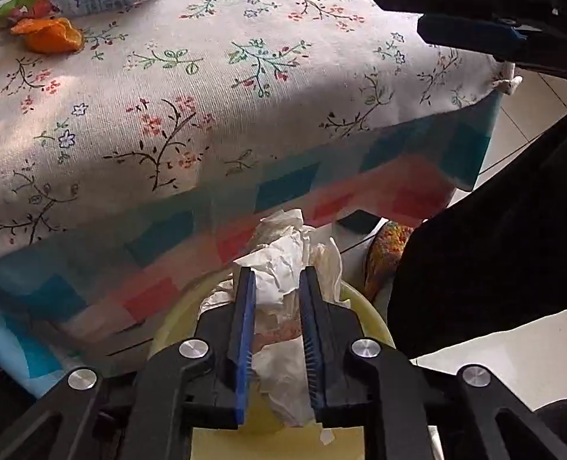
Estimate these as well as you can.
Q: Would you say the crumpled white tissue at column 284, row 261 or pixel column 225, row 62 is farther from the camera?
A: pixel column 225, row 62
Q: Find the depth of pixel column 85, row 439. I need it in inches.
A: 2.0 in
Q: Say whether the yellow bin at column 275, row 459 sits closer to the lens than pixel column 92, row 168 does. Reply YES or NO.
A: NO
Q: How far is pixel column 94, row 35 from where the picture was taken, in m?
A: 0.179 m
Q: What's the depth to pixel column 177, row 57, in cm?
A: 17.6 cm
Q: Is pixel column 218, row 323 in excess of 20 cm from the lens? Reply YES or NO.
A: NO
